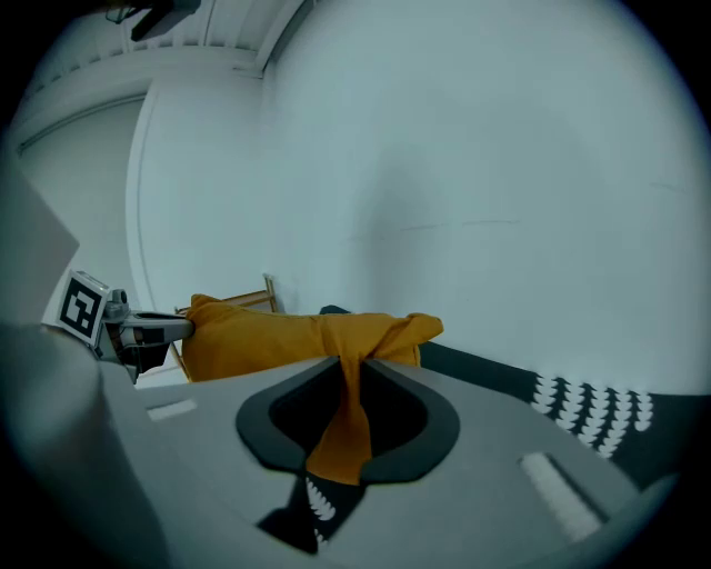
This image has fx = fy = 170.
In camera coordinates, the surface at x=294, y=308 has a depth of 120.3 centimeters.
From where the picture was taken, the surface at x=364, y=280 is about 56.9 centimeters away.
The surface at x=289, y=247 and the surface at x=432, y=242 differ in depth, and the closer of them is the surface at x=432, y=242.
